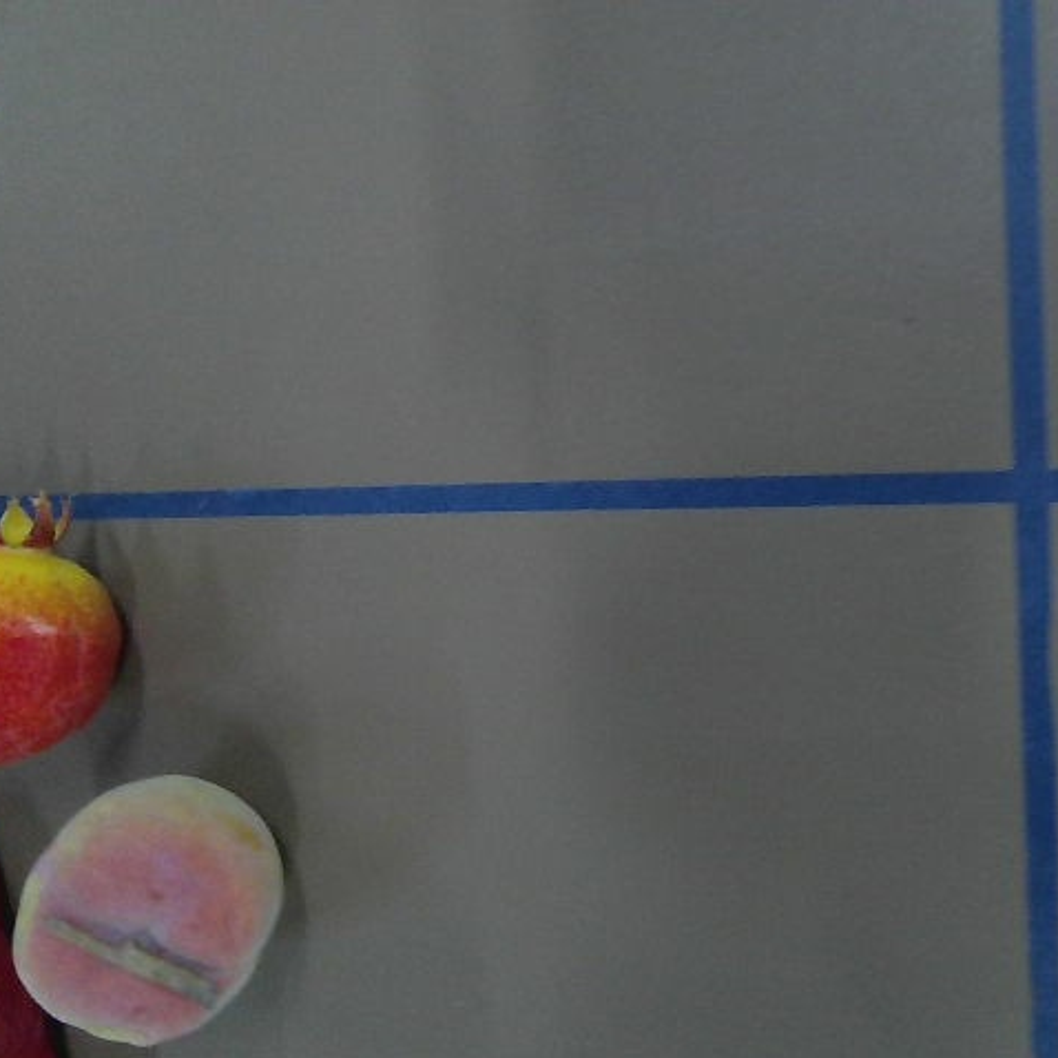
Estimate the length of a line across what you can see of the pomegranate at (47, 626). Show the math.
Real size ~ 9.4 cm
Edge pixels: (47, 499), (47, 747)
Size in the image = 747 - 499 = 248 px
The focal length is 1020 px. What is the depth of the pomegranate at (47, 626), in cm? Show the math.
Distance = focal length * real size / size in the image = 1020 * 9.4 / 248 = 38.7 cm
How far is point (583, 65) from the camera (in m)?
0.338
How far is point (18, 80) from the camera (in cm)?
38.9
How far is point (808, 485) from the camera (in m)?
0.328
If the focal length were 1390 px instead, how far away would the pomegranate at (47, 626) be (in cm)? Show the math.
Distance = focal length * real size / size in the image = 1390 * 9.4 / 248 = 52.7 cm
